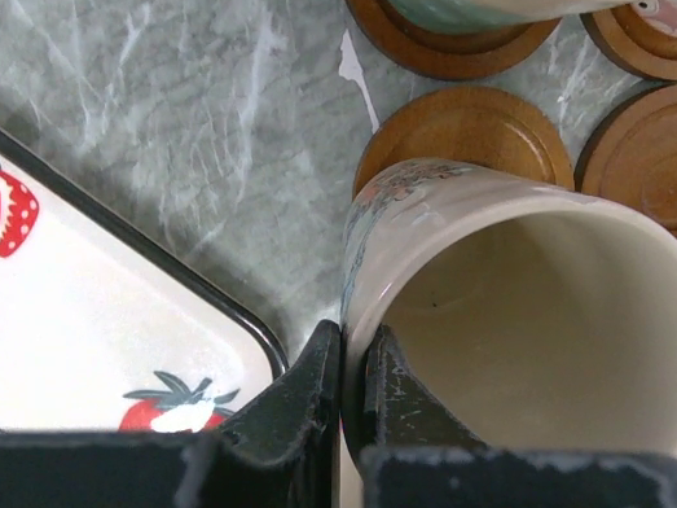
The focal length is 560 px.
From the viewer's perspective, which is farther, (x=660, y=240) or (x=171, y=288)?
(x=171, y=288)

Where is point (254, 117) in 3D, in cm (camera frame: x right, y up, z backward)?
(-3.8, 6.2, -26.0)

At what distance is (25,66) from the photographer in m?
0.25

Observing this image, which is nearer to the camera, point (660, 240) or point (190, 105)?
point (660, 240)

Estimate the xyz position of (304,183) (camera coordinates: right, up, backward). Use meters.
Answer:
(-0.015, 0.033, -0.269)

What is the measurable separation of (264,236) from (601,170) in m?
0.17

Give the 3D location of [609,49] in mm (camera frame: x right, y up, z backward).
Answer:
(129, 97, -256)

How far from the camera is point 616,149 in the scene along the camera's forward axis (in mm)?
266

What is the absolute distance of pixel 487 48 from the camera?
250mm

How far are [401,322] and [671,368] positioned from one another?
0.12 metres

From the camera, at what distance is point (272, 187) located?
0.27 meters

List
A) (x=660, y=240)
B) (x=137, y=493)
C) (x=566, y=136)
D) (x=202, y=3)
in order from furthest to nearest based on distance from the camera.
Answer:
(x=566, y=136) > (x=202, y=3) > (x=660, y=240) > (x=137, y=493)

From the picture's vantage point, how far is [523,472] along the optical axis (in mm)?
32

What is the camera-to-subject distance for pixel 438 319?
0.24 meters

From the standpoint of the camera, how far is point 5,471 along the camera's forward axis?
34 mm

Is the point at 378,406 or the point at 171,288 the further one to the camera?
the point at 171,288

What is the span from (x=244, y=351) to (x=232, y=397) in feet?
0.09

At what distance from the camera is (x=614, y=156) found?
26.7 cm

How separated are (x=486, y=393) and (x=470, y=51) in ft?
0.50

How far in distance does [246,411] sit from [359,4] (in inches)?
8.06

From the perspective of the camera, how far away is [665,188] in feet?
0.91

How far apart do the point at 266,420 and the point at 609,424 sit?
115 mm

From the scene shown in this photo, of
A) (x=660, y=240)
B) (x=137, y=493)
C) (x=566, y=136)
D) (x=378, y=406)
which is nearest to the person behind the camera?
(x=137, y=493)
